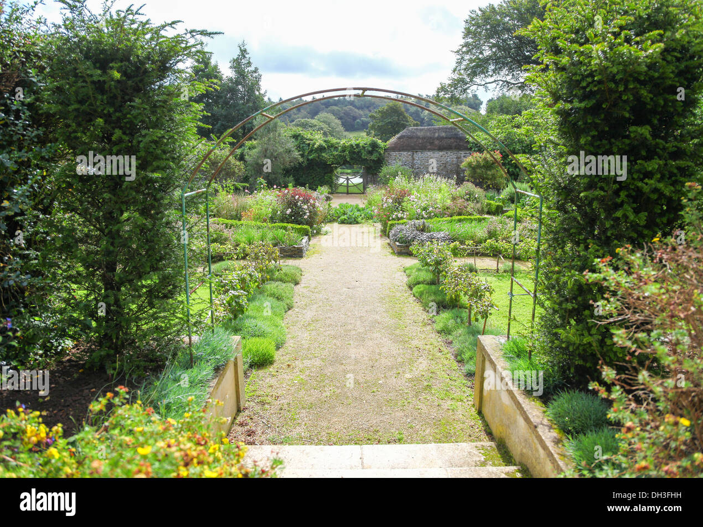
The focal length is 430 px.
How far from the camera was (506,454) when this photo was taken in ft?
12.4

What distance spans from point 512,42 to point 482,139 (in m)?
8.94

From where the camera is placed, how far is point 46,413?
2906 millimetres

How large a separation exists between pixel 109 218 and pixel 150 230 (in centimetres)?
37

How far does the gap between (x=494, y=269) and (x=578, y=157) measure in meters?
7.07

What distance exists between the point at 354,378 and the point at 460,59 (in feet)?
86.1

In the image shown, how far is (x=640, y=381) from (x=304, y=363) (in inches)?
169

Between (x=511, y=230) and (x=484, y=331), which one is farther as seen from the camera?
(x=511, y=230)

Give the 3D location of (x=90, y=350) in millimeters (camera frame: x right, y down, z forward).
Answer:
(-2402, 800, 3939)

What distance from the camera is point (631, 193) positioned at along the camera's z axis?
3.17 m

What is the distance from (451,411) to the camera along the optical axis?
4.66m

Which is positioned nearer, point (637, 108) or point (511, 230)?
point (637, 108)

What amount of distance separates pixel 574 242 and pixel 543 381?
3.95 feet

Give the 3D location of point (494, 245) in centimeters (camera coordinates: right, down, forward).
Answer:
(341, -44, 1018)

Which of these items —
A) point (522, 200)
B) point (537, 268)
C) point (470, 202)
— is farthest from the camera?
point (470, 202)

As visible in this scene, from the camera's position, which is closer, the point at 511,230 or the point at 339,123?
the point at 511,230

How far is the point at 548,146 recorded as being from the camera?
151 inches

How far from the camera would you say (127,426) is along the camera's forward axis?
2238 mm

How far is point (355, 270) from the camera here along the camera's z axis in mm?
10500

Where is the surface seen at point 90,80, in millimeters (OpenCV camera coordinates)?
(-2120, -1487, 3468)

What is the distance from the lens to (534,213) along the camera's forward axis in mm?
4105

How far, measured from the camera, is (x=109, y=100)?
3605mm
